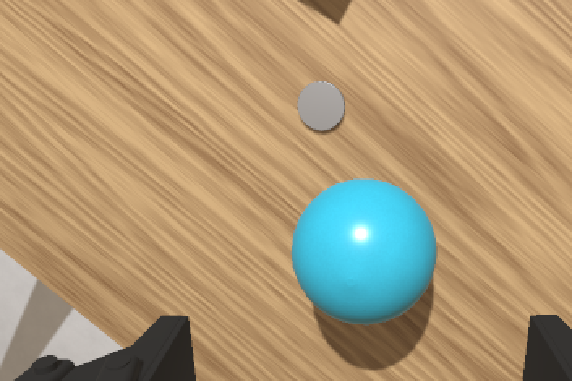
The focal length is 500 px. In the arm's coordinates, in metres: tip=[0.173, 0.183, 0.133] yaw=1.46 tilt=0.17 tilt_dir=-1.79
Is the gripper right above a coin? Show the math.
Coin: pixel (321, 106)
Spot straight below the gripper: (381, 274)
Offset right in the picture ≈ -0.033 m
Offset up in the picture ≈ 0.050 m
Picture right, in the arm's axes = (cos(yaw), sin(yaw)) = (cos(1.46), sin(1.46)) = (0.111, 0.994)
Picture up, in the arm's axes = (-sin(yaw), cos(yaw)) = (-0.994, 0.111)
Move = offset right × picture right + offset up × picture up = -0.033 × (0.111, 0.994) + 0.050 × (-0.994, 0.111) = (-0.053, -0.027) m
Target = tip + move = (0.173, 0.183) + (-0.053, -0.027) = (0.120, 0.156) m
Distance to move = √((-0.053)² + (-0.027)²) = 0.059 m
Lined up (within 0.02 m)? 0.059 ≥ 0.02, so no
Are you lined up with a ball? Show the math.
Ball: pixel (363, 252)
Spot straight below the gripper: (381, 274)
Offset right in the picture ≈ -0.006 m
Offset up in the picture ≈ 0.007 m
Picture right, in the arm's axes = (cos(yaw), sin(yaw)) = (cos(1.46), sin(1.46)) = (0.111, 0.994)
Picture up, in the arm's axes = (-sin(yaw), cos(yaw)) = (-0.994, 0.111)
Move = offset right × picture right + offset up × picture up = -0.006 × (0.111, 0.994) + 0.007 × (-0.994, 0.111) = (-0.008, -0.005) m
Target = tip + move = (0.173, 0.183) + (-0.008, -0.005) = (0.165, 0.178) m
Distance to move = √((-0.008)² + (-0.005)²) = 0.009 m
Lined up (within 0.02 m)? 0.009 < 0.02, so yes
